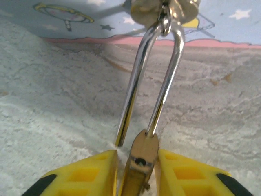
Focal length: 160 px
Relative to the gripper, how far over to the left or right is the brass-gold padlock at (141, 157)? Right 3mm
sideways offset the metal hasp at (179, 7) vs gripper Right 17mm
